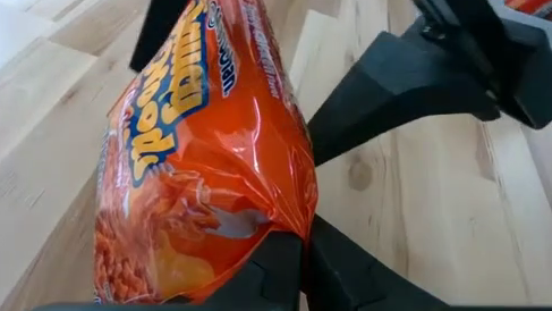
What depth would a depth sensor at the camera report for the point at (x=134, y=8)? No need to be exact. Answer in a sentence. Answer: Looking through the camera, the point at (x=134, y=8) is about 12 inches away.
When you look at this photo, can you tell me which of the two, the point at (x=362, y=69) or the point at (x=307, y=262), is positioned farther away from the camera that took it? Answer in a sentence. Answer: Comparing how far the point at (x=362, y=69) and the point at (x=307, y=262) are from the camera, the farther is the point at (x=362, y=69).
Let me know the depth of the point at (x=188, y=109). No need to be exact. Answer in a sentence. Answer: The camera sees the point at (x=188, y=109) at a depth of 4 inches.
From where this photo was taken, how far away is the point at (x=137, y=185)? No need to be exact. Answer in a sentence. Answer: From the lens, the point at (x=137, y=185) is about 5 inches away.
how far between the point at (x=134, y=8) and the point at (x=362, y=69)
No need to be exact. Answer in a sentence. Answer: The real-world distance between the point at (x=134, y=8) and the point at (x=362, y=69) is approximately 9 inches.
From where this photo was taken, how far away is the point at (x=128, y=229)? No need to be exact. Use a full sentence. Answer: The camera's distance to the point at (x=128, y=229) comes out to 5 inches.
